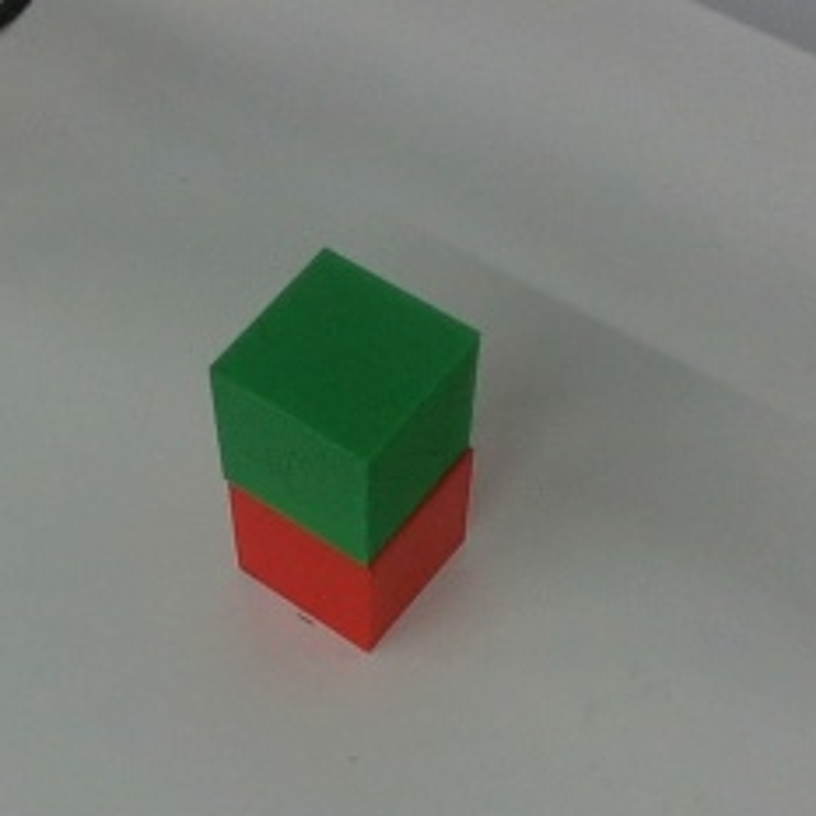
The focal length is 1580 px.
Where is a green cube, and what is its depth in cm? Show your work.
Pixel: (344, 376)
Edges: (277, 506), (409, 296)
Size in the image = √((409 − 277)² + (506 − 296)²) = 248 px
Physical size ≈ 6.6 cm
Distance = focal length × physical size / size in the image = 1580 × 6.6 / 248 = 42.0 cm
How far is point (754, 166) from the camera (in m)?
0.554
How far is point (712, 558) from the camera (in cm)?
47.5
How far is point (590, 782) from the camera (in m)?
0.443
